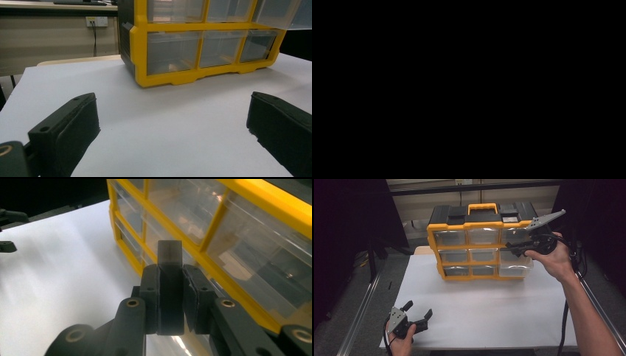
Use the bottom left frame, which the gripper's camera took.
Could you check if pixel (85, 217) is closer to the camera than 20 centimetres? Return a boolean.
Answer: False
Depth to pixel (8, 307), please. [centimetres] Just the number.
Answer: 34.3
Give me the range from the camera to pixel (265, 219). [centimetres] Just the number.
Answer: 12.0
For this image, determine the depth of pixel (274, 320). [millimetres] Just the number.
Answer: 148
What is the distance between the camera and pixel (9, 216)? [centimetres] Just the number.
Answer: 35.2
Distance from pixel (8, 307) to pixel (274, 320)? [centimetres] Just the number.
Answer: 47.2
